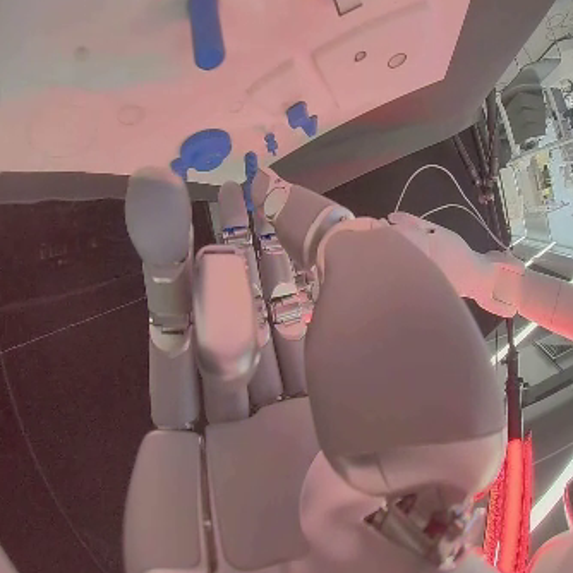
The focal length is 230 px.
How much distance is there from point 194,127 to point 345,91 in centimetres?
17.6

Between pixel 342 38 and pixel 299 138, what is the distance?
0.179 meters

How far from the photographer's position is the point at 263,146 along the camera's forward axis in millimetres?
311

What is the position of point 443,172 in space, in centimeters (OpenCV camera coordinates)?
(51.9, -30.3, 61.7)

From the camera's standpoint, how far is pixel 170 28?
0.331 feet

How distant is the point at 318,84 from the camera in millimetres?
206

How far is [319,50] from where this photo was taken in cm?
16.0

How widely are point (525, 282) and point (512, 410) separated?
346 millimetres

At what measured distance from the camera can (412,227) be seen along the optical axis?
324 millimetres

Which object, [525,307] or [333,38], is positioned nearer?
[333,38]

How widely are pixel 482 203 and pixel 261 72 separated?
0.768 metres

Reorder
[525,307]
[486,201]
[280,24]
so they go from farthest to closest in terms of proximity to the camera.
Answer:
[486,201] → [525,307] → [280,24]

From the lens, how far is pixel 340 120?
30.6 centimetres

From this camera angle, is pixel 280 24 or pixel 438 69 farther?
pixel 438 69

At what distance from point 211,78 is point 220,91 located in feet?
0.068

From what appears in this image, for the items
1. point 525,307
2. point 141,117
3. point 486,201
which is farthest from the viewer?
point 486,201

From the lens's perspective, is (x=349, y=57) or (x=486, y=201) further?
(x=486, y=201)

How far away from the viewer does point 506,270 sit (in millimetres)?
332

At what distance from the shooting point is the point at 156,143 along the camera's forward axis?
21.1 centimetres

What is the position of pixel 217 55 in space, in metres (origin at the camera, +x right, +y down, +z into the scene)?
(-0.038, -0.088, 0.089)

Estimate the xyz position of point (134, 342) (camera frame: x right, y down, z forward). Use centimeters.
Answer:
(-48.5, 14.8, 66.1)

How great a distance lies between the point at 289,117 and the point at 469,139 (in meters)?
0.739

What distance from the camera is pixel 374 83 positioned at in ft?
0.725
